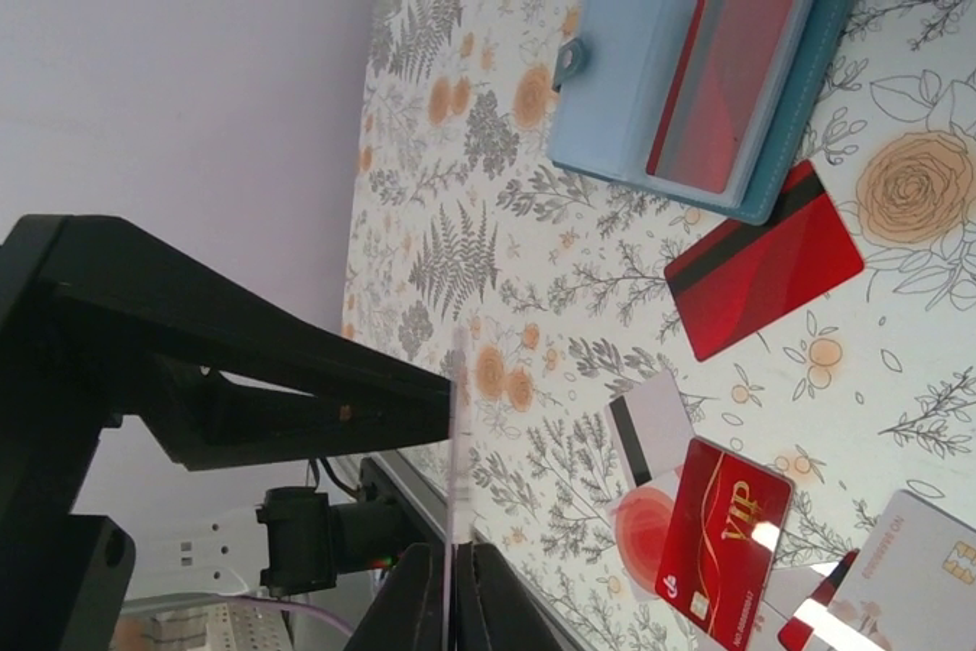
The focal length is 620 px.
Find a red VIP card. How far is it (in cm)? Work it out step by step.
Location: (726, 541)
Edge pixels: (667, 532), (771, 563)
Apparent size = √((771 − 667)² + (563 − 532)²) = 109 px
Real size ≈ 5.2 cm
Distance = focal length × real size / apparent size = 620 × 5.2 / 109 = 29.6 cm
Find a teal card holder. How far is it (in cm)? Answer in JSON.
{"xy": [686, 87], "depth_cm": 29.3}
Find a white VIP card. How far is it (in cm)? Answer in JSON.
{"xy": [947, 577], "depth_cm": 20.5}
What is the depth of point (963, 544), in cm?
20.2
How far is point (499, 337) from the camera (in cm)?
45.4
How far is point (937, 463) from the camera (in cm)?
21.0
